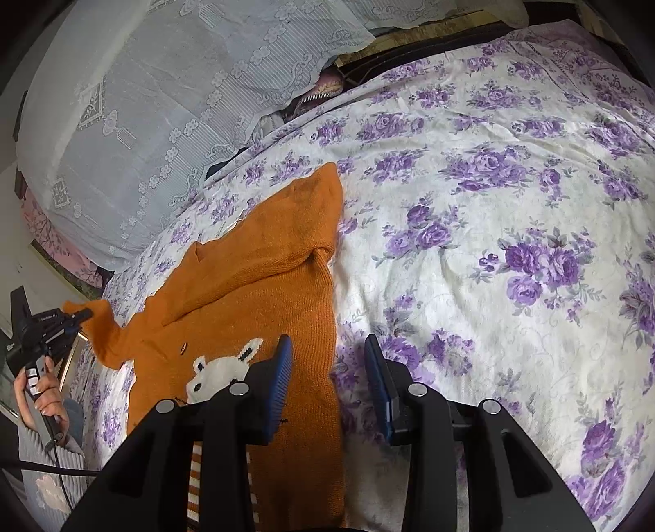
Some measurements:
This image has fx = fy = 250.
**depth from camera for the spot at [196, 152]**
Estimated at 0.580 metres.

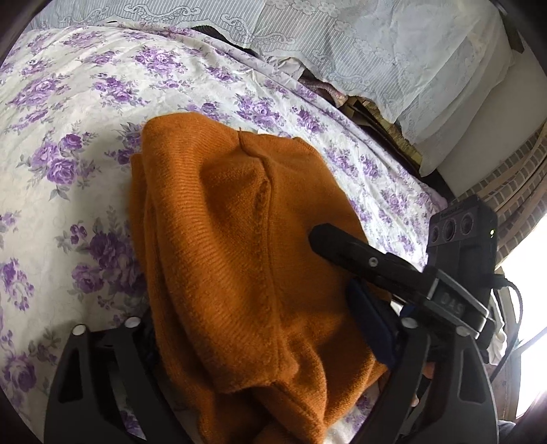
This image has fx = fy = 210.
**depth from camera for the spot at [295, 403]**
Estimated at 0.064 metres.

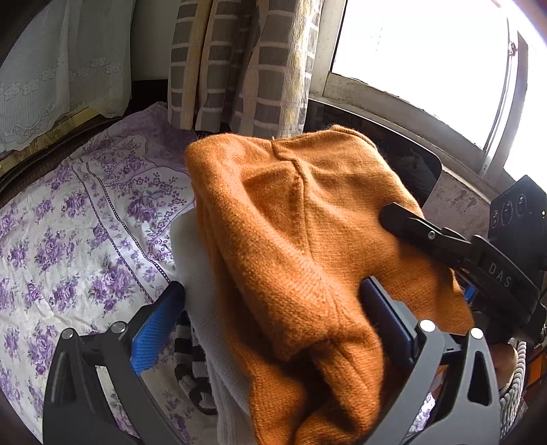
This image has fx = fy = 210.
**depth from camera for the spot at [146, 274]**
Estimated at 0.225 metres.

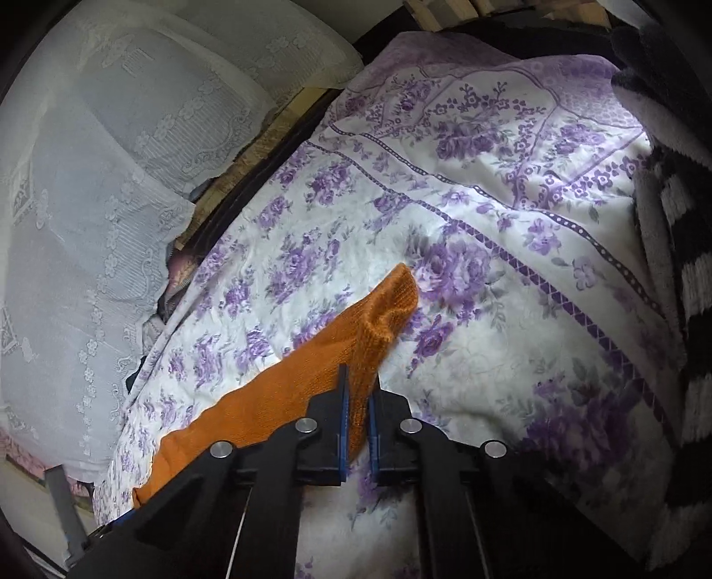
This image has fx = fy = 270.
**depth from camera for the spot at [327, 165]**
Estimated at 0.266 metres.

